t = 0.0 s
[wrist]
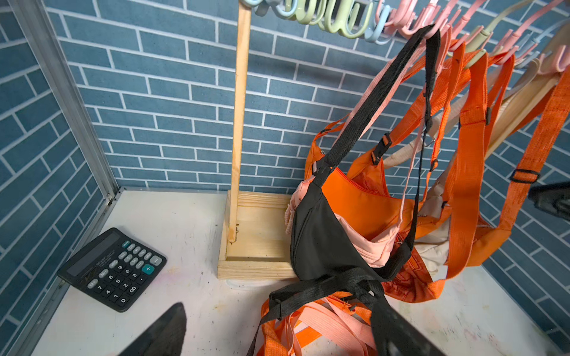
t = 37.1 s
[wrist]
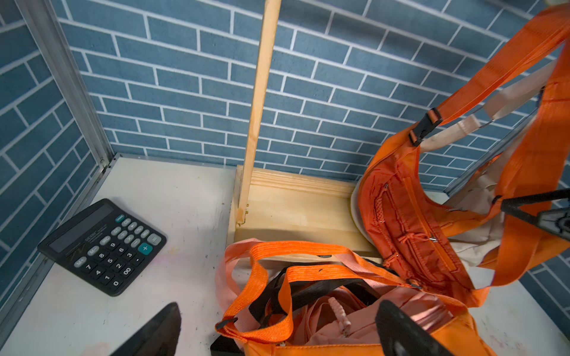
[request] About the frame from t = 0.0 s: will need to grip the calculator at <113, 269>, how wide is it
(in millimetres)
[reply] 150 millimetres
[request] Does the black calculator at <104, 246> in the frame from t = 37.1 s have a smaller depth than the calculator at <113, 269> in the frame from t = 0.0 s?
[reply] Yep
